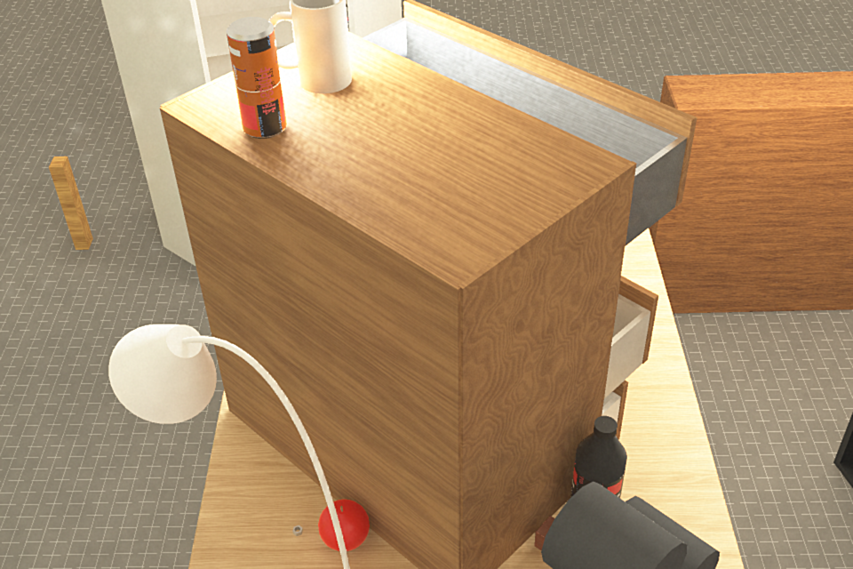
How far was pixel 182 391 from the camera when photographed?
112.1 cm

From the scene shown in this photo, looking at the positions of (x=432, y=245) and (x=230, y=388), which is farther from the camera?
(x=230, y=388)

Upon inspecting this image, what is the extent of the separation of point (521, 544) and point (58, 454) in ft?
4.593

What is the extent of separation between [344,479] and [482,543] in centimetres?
23.0

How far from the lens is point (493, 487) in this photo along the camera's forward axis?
1248mm

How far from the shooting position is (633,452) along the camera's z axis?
1.532m

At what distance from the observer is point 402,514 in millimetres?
1334

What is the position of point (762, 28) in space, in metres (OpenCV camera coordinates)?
(1.315, -1.002, 3.907)

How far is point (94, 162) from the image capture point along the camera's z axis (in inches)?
130.36

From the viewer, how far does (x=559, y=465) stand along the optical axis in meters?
1.379

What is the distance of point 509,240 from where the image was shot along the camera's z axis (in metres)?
1.031

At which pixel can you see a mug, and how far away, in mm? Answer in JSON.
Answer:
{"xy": [319, 44], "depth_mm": 1218}

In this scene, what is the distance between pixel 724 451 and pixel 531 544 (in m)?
1.076

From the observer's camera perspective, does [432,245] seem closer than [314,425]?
Yes

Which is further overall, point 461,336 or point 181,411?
point 181,411

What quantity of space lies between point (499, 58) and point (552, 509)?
0.645m

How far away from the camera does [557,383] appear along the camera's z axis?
1248mm

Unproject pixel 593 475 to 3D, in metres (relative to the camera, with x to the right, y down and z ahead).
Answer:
(0.223, 0.254, 1.332)
